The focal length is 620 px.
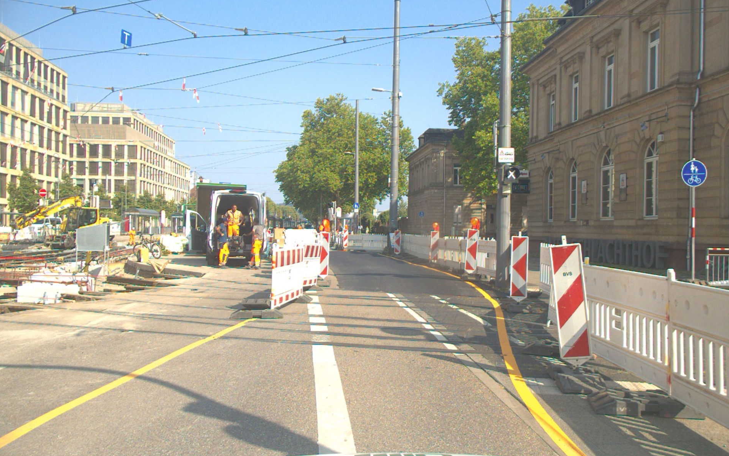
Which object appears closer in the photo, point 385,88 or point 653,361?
point 653,361

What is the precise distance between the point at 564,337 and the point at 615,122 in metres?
20.8

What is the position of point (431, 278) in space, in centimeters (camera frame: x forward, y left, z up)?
(1584, -173, -125)

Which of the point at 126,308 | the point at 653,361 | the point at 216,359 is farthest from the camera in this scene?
the point at 126,308

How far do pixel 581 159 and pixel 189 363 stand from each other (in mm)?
24437

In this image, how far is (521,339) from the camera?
810 centimetres

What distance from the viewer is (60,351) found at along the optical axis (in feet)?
23.1

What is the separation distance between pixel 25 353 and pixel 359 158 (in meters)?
70.4

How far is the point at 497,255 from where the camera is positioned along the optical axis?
1589 cm

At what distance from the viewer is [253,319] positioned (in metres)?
9.50

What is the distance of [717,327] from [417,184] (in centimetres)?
6809

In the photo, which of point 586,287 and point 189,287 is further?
point 189,287

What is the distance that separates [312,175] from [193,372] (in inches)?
2781

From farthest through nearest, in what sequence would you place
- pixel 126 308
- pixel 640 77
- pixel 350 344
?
pixel 640 77 > pixel 126 308 > pixel 350 344

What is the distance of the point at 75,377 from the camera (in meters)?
5.94

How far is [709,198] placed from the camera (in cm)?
1939

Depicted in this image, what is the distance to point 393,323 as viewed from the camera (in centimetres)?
918

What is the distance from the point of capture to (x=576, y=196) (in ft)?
94.1

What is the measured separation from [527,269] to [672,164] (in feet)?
40.5

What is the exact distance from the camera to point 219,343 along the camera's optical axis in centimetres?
759

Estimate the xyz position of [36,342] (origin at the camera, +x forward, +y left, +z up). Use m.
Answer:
(7.46, 3.94, -1.31)

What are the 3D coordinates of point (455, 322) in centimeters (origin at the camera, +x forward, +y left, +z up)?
(941, -139, -138)

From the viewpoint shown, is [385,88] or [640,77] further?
[385,88]
